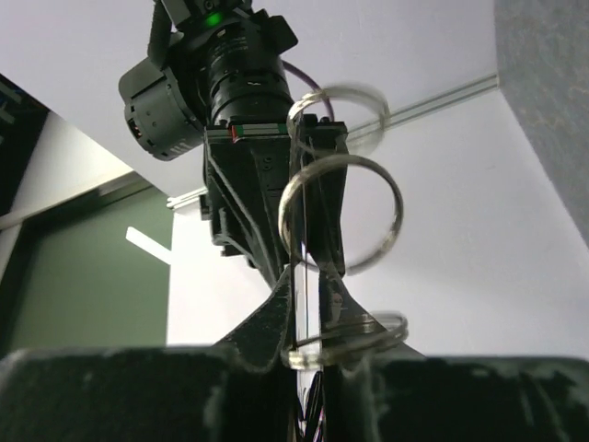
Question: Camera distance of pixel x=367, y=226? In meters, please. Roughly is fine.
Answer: 0.90 m

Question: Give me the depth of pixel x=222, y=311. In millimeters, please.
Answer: 964 mm

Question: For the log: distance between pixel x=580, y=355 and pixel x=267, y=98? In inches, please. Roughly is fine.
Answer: 26 in

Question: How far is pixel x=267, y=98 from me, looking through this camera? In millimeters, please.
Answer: 258 mm

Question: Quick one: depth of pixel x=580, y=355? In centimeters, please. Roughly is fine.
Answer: 60 cm

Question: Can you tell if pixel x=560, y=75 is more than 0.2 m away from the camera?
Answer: yes

